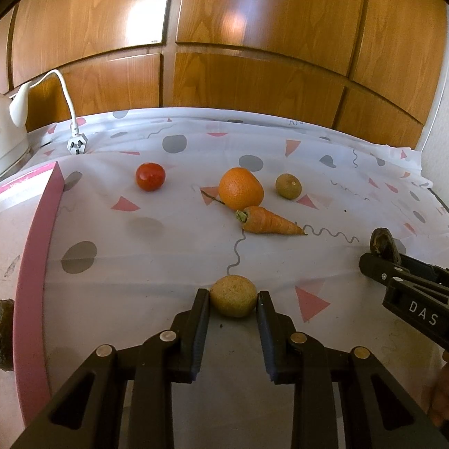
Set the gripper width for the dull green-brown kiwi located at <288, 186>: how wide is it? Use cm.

Around 2.9 centimetres.

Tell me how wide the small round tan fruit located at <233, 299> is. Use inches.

Around 1.0 inches.

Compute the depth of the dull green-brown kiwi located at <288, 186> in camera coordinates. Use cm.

Around 20.3 centimetres.

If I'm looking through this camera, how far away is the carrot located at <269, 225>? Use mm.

Around 161 millimetres.

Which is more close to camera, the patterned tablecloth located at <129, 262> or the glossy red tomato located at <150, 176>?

The patterned tablecloth.

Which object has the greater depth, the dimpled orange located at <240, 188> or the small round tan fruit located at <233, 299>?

The dimpled orange.

